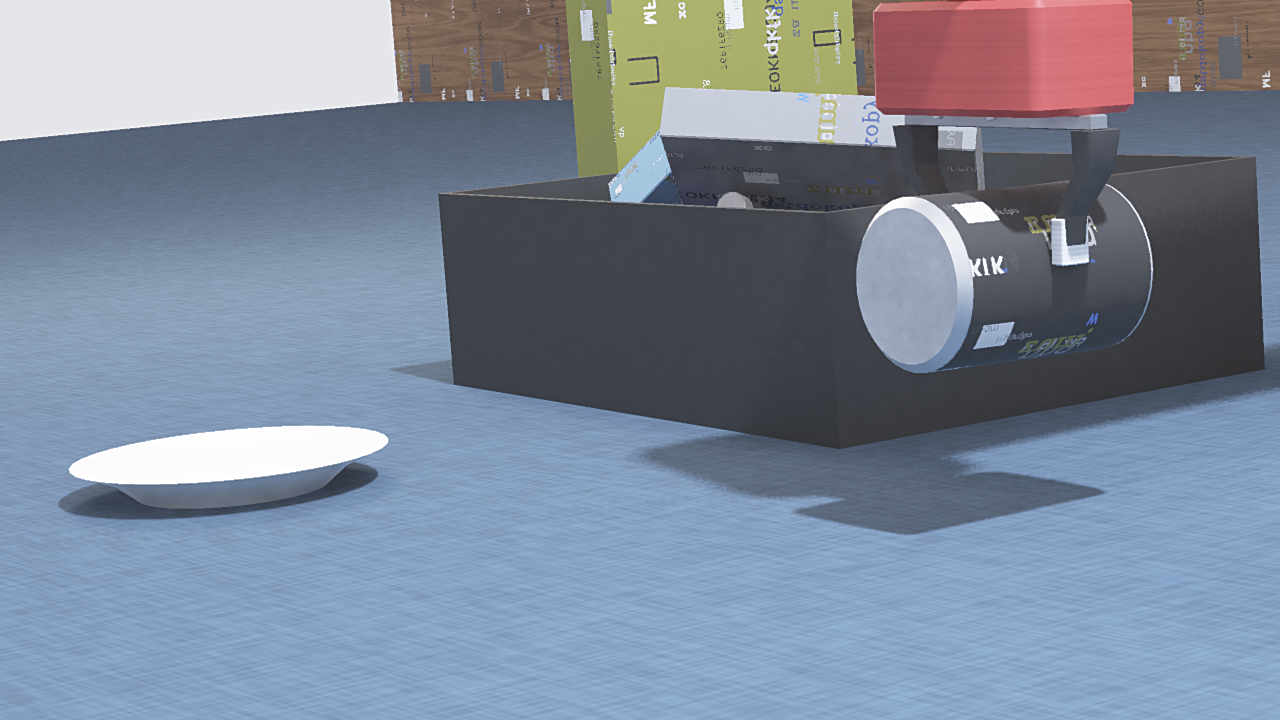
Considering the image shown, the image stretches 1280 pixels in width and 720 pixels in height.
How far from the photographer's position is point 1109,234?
3.894 ft

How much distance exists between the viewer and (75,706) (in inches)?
39.39

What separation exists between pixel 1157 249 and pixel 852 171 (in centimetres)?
18.3

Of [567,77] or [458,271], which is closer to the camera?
[458,271]

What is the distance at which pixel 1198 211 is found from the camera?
1.54m

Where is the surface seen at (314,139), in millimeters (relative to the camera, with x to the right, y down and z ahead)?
(-585, -396, 5034)

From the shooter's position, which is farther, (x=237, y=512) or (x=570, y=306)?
(x=570, y=306)

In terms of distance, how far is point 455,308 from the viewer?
1.74 metres

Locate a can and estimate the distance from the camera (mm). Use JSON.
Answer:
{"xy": [998, 278], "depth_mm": 1149}

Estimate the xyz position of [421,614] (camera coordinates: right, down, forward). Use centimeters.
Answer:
(-8.6, 10.1, 110.9)

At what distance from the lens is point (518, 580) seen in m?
1.16

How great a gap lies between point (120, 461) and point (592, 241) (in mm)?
304

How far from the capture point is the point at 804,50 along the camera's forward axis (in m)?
1.97

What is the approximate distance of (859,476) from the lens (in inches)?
52.68

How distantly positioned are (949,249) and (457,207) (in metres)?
0.62

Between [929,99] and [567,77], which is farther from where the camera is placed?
[567,77]

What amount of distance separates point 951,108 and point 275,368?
0.82 meters

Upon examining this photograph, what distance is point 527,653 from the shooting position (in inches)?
40.58
